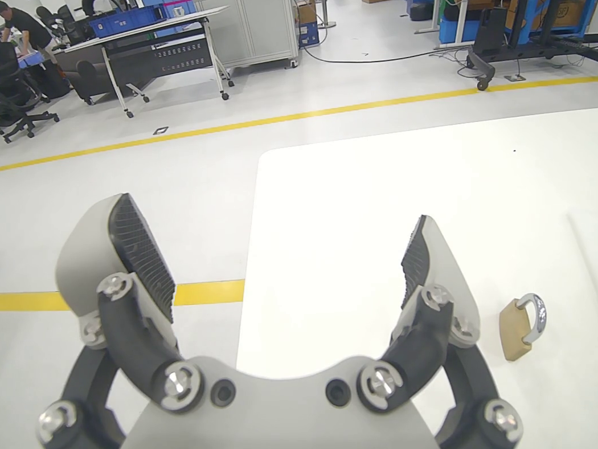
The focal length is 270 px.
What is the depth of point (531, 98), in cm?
179.5
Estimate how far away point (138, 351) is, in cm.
6.4
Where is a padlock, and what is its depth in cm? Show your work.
Location: (519, 337)
Edges: (523, 296), (523, 355)
Size in the image = 355 - 296 = 59 px
Physical size ≈ 4.7 cm
Distance from the camera = focal length * physical size / size in the image = 270 * 4.7 / 59 = 21.5 cm
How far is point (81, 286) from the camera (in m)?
0.08
